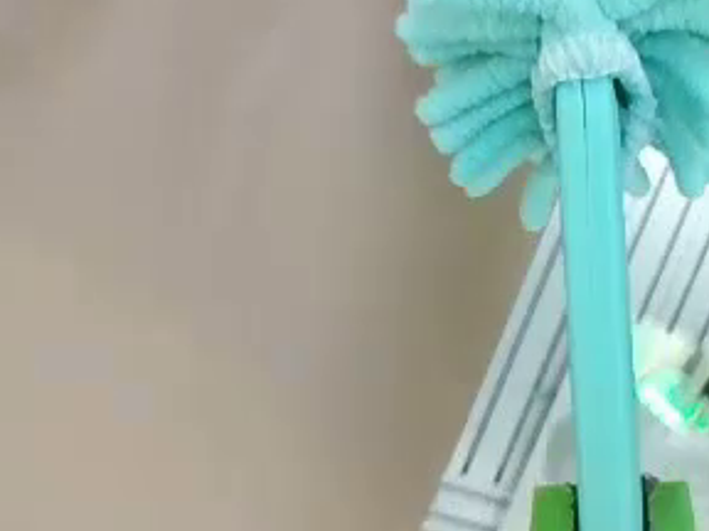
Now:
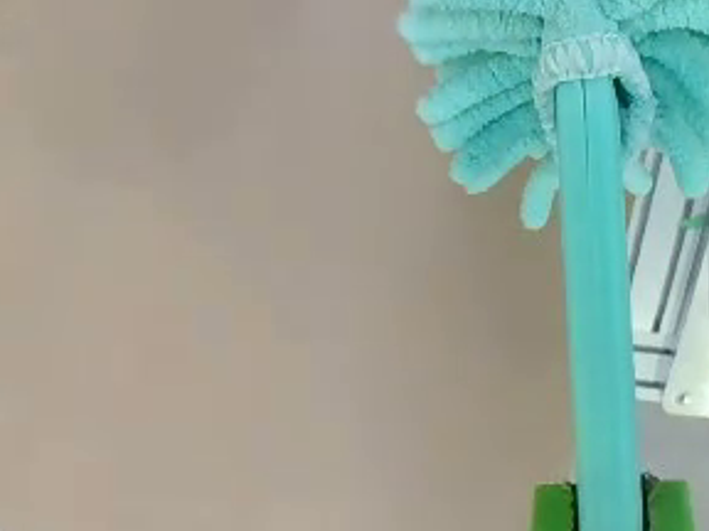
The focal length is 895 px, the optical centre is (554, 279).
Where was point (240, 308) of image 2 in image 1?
[165, 375]
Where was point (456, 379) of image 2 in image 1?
[325, 472]
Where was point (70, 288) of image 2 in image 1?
[31, 327]
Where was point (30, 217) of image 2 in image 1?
[15, 260]
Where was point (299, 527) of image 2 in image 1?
out of view
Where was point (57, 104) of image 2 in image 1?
[63, 176]
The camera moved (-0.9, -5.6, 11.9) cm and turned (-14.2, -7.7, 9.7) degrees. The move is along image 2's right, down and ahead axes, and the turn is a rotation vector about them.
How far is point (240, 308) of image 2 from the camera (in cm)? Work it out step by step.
Match in image 1: (165, 375)
Lens distortion: too large to triangulate
Depth ≈ 45.7 cm
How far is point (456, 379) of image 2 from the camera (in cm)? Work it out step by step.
Match in image 1: (325, 472)
Lens distortion: too large to triangulate
Depth ≈ 48.9 cm
